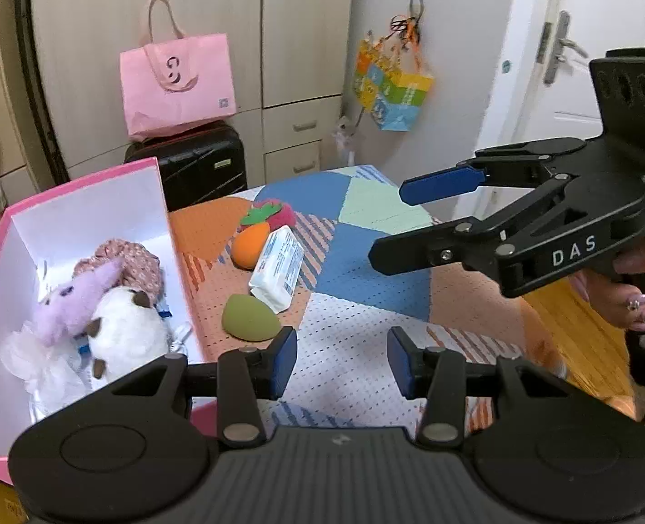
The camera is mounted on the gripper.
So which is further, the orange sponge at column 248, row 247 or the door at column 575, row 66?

The door.

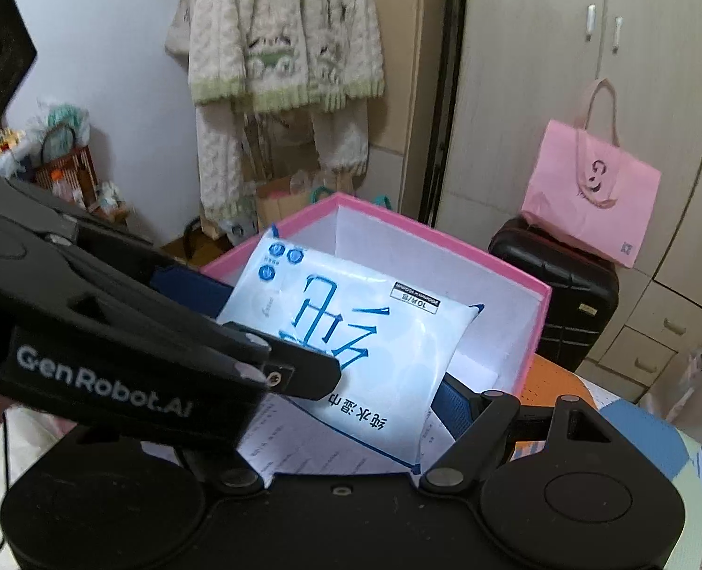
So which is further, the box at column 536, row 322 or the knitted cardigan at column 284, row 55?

The knitted cardigan.

